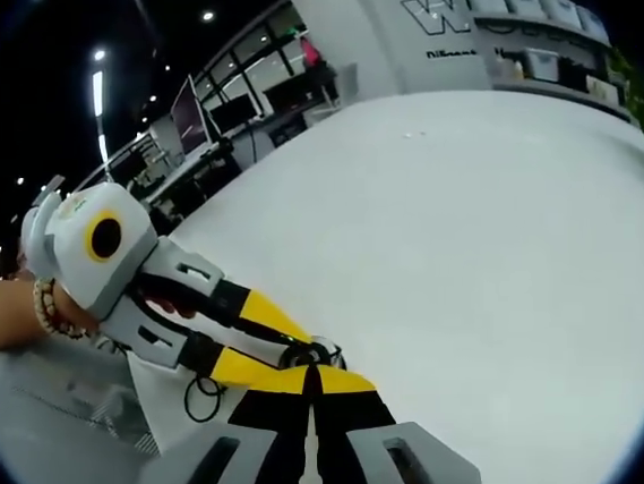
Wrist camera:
(1) Which lies at the greater depth: the point at x=366, y=260 or the point at x=430, y=190?
Solution: The point at x=430, y=190
(2) Note to self: check how much farther the point at x=156, y=210 is from the camera than the point at x=484, y=276.
Solution: Around 106.6 inches
(3) Depth-wise, which is further back, the point at x=123, y=295 or the point at x=346, y=51?
Solution: The point at x=346, y=51
